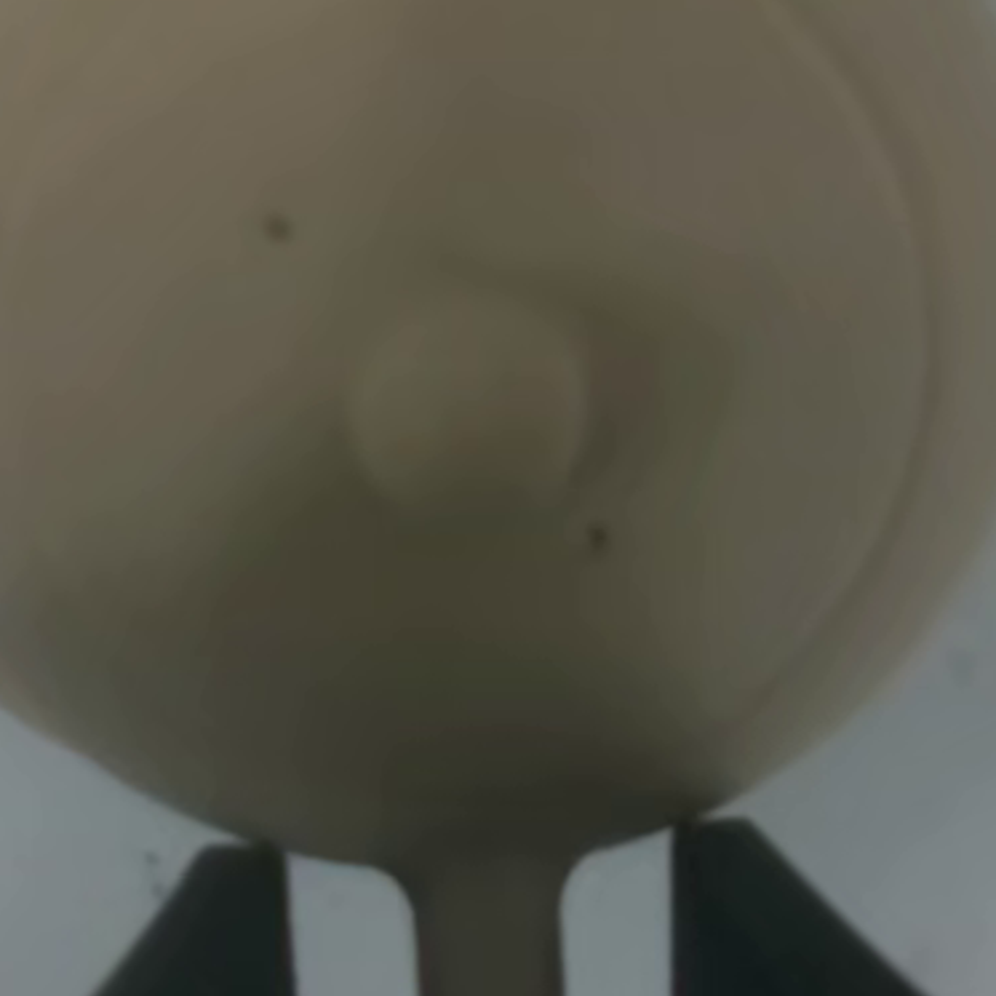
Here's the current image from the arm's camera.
* **fingertip plane to the brown teapot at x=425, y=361 (cm):** 2.7
